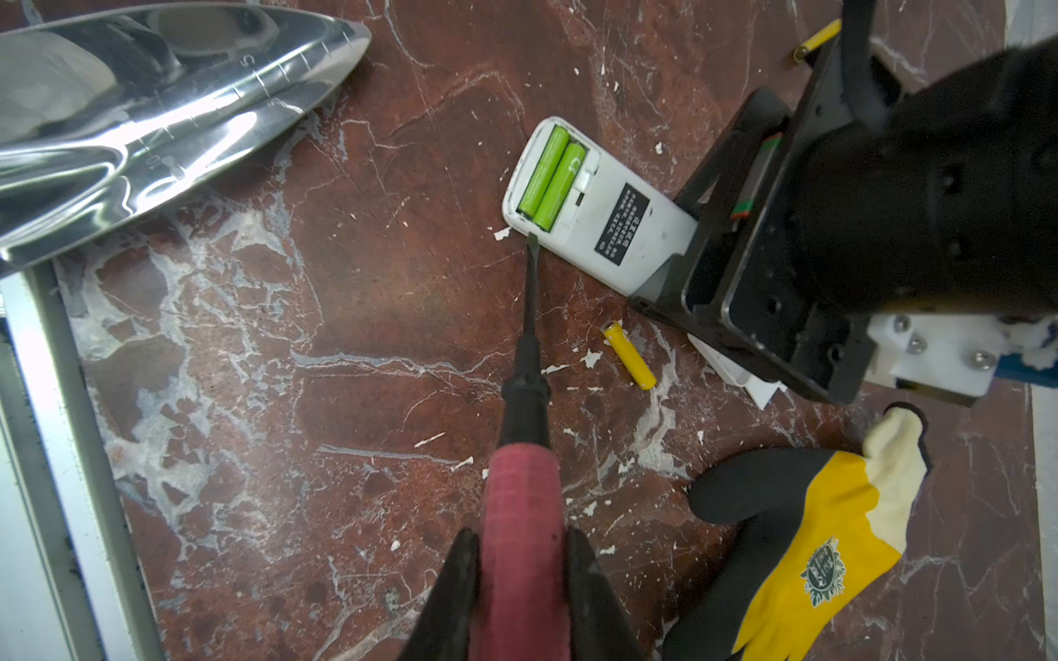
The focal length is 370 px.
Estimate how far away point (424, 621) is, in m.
0.07
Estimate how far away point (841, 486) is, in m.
0.24
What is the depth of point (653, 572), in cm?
23.4
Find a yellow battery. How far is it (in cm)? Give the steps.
Pixel: (630, 356)
Opposite edges: (608, 324), (650, 388)
Apparent span = √((650 - 608)² + (388 - 324)²) = 77 px
Physical span ≈ 4.5 cm
Depth = focal length × physical span / apparent span = 370 × 4.5 / 77 = 21.6 cm
